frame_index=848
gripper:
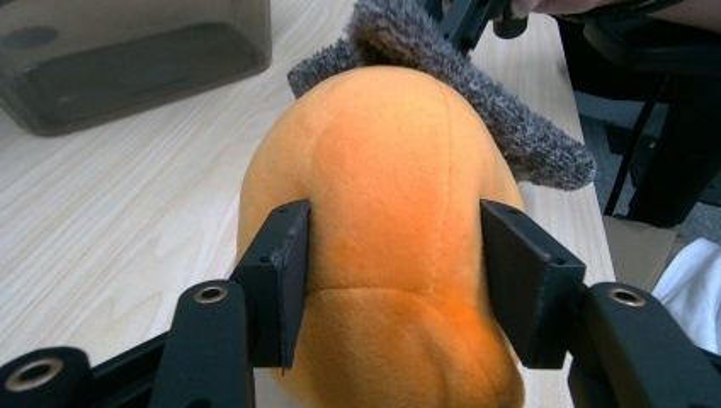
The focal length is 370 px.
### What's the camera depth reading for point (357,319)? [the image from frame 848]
8.2 cm

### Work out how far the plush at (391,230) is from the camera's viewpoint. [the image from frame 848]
8.5 cm

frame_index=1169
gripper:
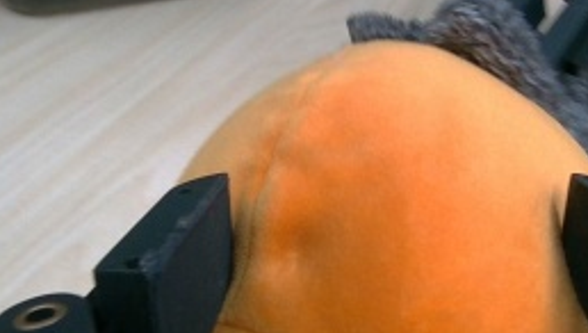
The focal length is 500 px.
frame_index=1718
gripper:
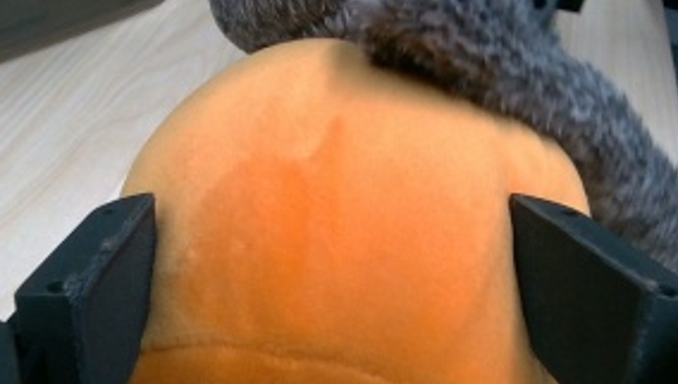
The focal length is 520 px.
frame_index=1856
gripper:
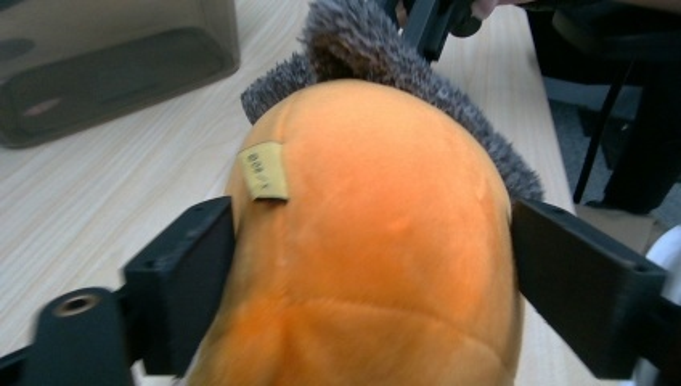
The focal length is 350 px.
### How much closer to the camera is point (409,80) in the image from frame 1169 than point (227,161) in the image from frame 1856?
14.8 cm

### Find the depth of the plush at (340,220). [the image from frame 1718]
8.4 cm

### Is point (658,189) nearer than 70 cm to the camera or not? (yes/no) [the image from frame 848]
yes

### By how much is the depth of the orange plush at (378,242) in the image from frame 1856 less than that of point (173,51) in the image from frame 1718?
19.1 cm

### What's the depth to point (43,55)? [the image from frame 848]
22.8 cm

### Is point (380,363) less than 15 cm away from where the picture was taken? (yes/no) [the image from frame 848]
yes

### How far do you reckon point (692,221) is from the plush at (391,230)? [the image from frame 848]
139.6 cm

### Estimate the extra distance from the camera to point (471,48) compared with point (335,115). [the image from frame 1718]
2.0 cm

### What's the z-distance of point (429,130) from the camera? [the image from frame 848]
9.6 cm

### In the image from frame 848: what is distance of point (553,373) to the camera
17.2 cm

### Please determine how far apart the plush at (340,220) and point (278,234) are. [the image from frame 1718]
1.0 cm

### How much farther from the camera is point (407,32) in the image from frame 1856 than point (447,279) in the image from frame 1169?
5.6 cm

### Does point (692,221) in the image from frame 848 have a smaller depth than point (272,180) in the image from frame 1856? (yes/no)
no

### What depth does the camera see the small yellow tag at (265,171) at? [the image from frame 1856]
8.5 cm

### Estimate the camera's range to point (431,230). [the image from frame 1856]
7.8 cm

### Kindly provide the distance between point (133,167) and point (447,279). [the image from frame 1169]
16.9 cm

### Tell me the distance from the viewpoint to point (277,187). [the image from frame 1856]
8.2 cm

